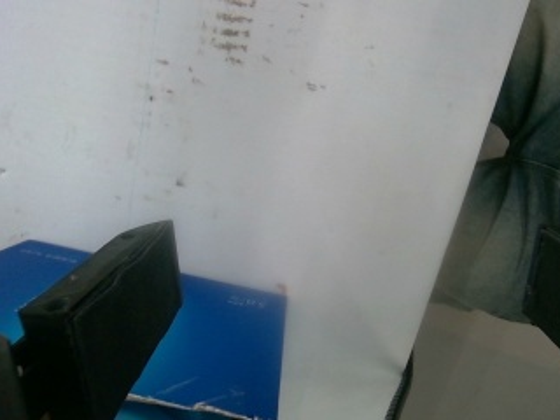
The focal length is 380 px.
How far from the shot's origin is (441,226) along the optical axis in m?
0.35

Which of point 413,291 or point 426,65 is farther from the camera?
point 413,291

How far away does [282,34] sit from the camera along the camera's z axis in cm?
31.7

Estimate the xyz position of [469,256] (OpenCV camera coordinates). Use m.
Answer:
(0.246, 0.060, 0.471)

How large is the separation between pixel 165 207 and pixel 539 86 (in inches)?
17.58

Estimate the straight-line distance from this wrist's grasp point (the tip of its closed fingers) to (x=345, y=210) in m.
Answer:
0.24

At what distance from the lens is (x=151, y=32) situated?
323mm

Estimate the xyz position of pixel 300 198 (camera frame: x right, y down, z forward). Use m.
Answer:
(0.019, -0.010, 0.347)

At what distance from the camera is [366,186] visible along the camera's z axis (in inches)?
13.45

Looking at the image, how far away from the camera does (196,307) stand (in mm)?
313

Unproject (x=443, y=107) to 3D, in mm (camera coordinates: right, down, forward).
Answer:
(145, -91, 323)

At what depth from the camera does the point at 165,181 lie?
0.35 metres

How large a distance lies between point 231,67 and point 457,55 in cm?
19.4

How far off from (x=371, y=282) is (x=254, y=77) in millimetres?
217

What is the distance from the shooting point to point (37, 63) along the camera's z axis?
333 millimetres

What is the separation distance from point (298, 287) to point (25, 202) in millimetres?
261

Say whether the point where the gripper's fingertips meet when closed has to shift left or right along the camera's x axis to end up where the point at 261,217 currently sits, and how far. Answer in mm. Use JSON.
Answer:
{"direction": "left", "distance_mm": 36}

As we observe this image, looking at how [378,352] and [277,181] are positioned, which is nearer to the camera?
[277,181]

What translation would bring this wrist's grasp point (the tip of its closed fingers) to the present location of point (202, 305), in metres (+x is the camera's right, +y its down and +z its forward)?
(-0.083, 0.072, 0.207)

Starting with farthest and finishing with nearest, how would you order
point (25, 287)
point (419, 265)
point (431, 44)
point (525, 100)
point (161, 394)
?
point (525, 100) > point (419, 265) > point (431, 44) > point (25, 287) > point (161, 394)

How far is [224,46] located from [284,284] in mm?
220

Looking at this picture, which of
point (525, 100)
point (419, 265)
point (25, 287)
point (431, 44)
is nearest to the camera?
point (25, 287)

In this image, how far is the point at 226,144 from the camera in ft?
1.11

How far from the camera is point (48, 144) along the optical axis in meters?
0.35

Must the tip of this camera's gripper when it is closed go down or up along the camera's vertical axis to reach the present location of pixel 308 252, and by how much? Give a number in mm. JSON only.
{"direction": "down", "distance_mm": 34}

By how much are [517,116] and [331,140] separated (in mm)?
300

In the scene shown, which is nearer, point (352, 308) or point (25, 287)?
point (25, 287)
